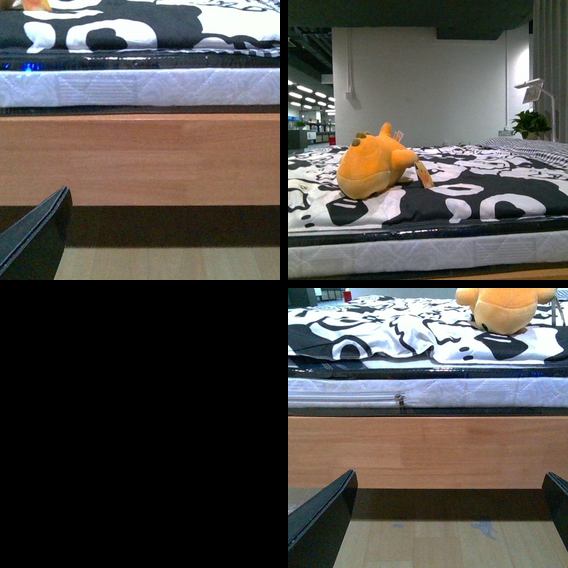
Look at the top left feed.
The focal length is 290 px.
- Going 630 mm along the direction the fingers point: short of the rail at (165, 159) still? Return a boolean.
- false
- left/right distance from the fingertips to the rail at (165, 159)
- left: 7 mm
